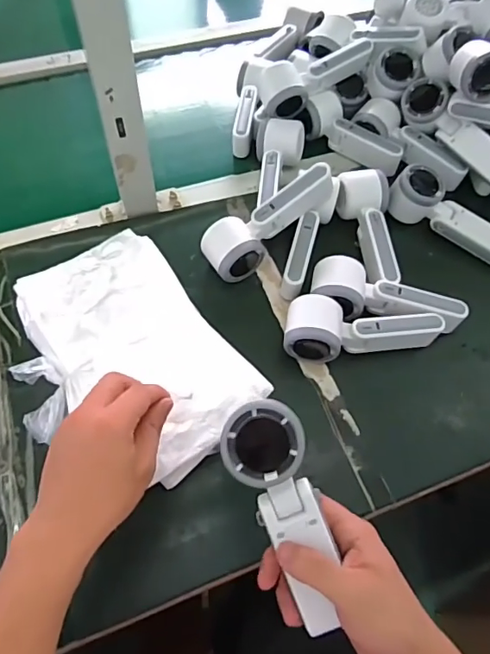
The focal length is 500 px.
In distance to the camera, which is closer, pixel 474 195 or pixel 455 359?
pixel 455 359

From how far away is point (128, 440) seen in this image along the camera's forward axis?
35.5 centimetres

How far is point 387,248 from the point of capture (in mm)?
567

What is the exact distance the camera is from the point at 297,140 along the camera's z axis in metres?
0.643

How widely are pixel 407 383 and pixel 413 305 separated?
0.093 meters

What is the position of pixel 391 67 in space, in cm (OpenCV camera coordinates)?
(19.3, -34.1, 64.5)

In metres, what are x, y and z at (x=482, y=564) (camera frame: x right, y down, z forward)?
(0.537, 0.536, 1.150)

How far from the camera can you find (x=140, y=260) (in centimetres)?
52.4

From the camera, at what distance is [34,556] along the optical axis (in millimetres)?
325

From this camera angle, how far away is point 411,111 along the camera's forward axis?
64.6cm

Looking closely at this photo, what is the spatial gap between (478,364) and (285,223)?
26.6cm

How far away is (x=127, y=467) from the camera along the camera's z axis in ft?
1.164

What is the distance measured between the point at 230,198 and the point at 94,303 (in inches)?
9.58

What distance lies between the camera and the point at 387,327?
0.518 m

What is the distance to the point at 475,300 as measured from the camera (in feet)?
1.928

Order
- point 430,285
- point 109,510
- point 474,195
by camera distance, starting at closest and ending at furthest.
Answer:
1. point 109,510
2. point 430,285
3. point 474,195

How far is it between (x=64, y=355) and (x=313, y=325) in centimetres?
24.4

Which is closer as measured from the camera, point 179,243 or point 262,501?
point 262,501

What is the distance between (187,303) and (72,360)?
125 mm

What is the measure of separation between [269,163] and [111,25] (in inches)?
10.07

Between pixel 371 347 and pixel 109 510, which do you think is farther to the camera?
pixel 371 347

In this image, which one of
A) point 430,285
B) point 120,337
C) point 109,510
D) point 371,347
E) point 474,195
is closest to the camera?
point 109,510

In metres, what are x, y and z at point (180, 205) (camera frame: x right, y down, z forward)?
(-0.082, -0.155, 0.633)
